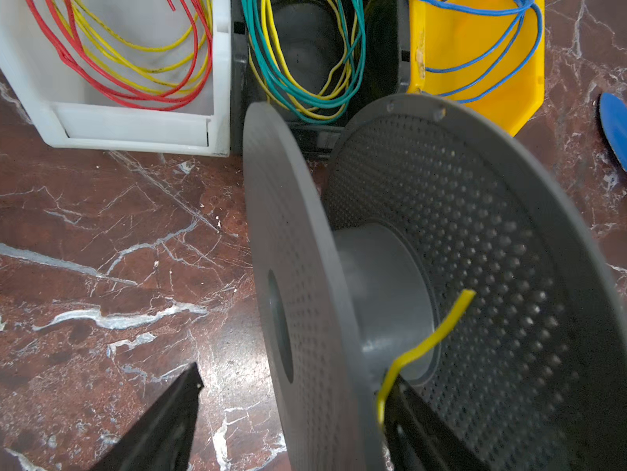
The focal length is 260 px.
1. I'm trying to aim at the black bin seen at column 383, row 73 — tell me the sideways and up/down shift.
right 73 mm, up 99 mm
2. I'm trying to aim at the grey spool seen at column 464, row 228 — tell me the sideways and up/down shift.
right 63 mm, up 48 mm
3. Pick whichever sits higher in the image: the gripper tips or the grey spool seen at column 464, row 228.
the grey spool seen at column 464, row 228
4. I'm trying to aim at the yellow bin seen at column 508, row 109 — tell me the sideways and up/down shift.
right 192 mm, up 76 mm
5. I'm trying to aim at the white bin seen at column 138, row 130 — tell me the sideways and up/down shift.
left 101 mm, up 66 mm
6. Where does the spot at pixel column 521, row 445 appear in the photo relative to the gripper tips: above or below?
below
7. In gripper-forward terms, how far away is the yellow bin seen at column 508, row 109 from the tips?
roughly 184 mm
